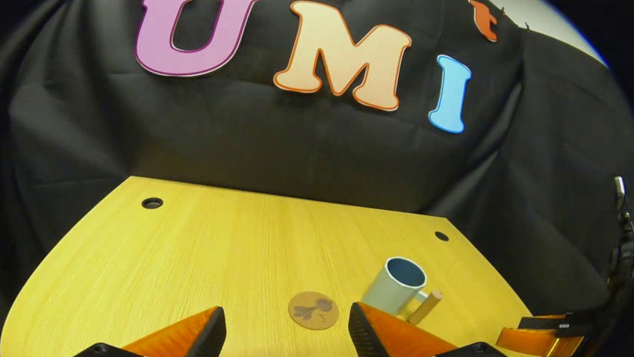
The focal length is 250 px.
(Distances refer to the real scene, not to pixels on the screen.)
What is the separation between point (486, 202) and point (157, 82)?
3.771 feet

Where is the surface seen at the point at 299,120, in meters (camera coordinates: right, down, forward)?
(-0.042, -0.168, 0.602)

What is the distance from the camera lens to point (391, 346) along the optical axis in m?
0.080

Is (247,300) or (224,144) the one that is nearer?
(247,300)

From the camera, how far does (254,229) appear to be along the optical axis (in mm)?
506

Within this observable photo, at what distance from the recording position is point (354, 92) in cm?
58.4

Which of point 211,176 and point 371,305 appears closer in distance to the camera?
point 371,305

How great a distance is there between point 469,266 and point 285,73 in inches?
29.03

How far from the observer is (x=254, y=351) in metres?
0.231

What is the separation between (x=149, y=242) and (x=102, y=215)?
6.81 inches

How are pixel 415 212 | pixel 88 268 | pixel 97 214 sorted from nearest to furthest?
pixel 88 268
pixel 97 214
pixel 415 212

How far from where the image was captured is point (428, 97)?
0.617 meters

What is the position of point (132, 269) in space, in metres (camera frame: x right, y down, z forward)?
(-0.307, 0.164, 0.290)

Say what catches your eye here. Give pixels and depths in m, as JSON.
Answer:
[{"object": "cup", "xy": [396, 286], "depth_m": 0.297}, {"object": "yellow desktop", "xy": [229, 264], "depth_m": 0.383}, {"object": "coaster", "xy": [313, 309], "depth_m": 0.329}]

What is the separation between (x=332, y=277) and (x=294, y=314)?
12.7 cm

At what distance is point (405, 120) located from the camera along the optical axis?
63.8cm

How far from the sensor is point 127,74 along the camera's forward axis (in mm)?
449

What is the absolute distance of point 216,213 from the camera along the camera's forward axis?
525 millimetres
